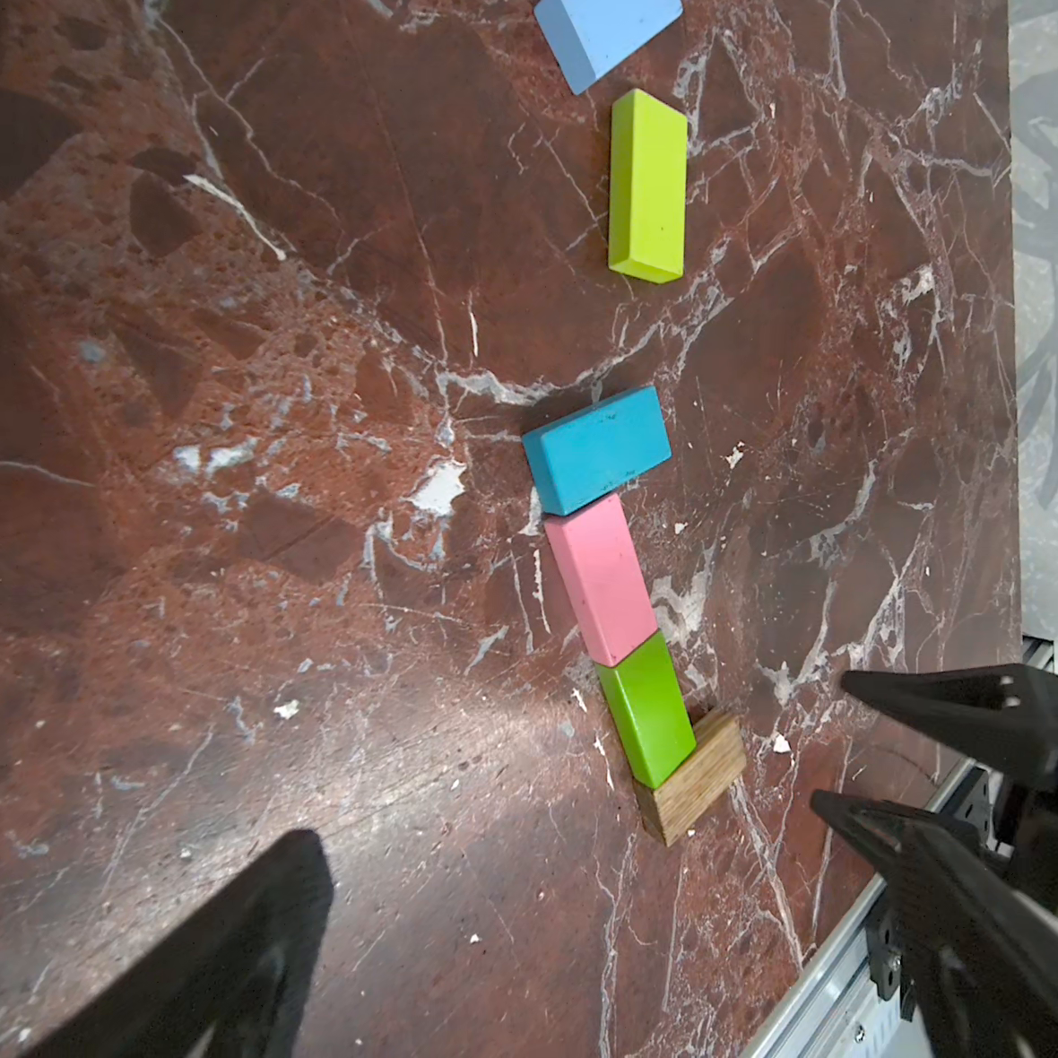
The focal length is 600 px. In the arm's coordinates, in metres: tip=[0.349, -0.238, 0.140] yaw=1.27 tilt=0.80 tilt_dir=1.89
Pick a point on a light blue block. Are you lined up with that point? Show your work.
Light blue block: pixel (594, 450)
Spot straight below the gripper: (353, 674)
Gap right in the picture: about 0.084 m
Gap up in the picture: about 0.069 m
Picture right, in the arm's axes = (cos(yaw), sin(yaw)) = (cos(1.27), sin(1.27)) = (0.296, 0.955)
Picture up, in the arm's axes = (-sin(yaw), cos(yaw)) = (-0.955, 0.296)
Move = gap right * picture right + gap up * picture up = 0.084 * (0.296, 0.955) + 0.069 * (-0.955, 0.296) = (-0.041, 0.101) m
Target = tip + move = (0.349, -0.238) + (-0.041, 0.101) = (0.308, -0.137) m
Distance to move = sqrt((-0.041)^2 + 0.101^2) = 0.109 m
Lined up (within 0.02 m)? 0.109 >= 0.02, so no
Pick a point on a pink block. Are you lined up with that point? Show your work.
Pink block: pixel (588, 536)
Spot straight below the gripper: (353, 674)
Gap right in the picture: about 0.081 m
Gap up in the picture: about 0.038 m
Picture right, in the arm's axes = (cos(yaw), sin(yaw)) = (cos(1.27), sin(1.27)) = (0.296, 0.955)
Picture up, in the arm's axes = (-sin(yaw), cos(yaw)) = (-0.955, 0.296)
Move = gap right * picture right + gap up * picture up = 0.081 * (0.296, 0.955) + 0.038 * (-0.955, 0.296) = (-0.012, 0.089) m
Target = tip + move = (0.349, -0.238) + (-0.012, 0.089) = (0.337, -0.149) m
Distance to move = sqrt((-0.012)^2 + 0.089^2) = 0.090 m
Lined up (within 0.02 m)? 0.090 >= 0.02, so no
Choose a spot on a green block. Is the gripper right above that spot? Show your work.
Green block: pixel (642, 689)
Spot straight below the gripper: (353, 674)
Gap right in the picture: about 0.112 m
Gap up in the picture: about -0.023 m
Picture right, in the arm's axes = (cos(yaw), sin(yaw)) = (cos(1.27), sin(1.27)) = (0.296, 0.955)
Picture up, in the arm's axes = (-sin(yaw), cos(yaw)) = (-0.955, 0.296)
Move = gap right * picture right + gap up * picture up = 0.112 * (0.296, 0.955) + (-0.023) * (-0.955, 0.296) = (0.055, 0.100) m
Target = tip + move = (0.349, -0.238) + (0.055, 0.100) = (0.404, -0.138) m
Distance to move = sqrt(0.055^2 + 0.100^2) = 0.114 m
Lined up (within 0.02 m)? 0.114 >= 0.02, so no
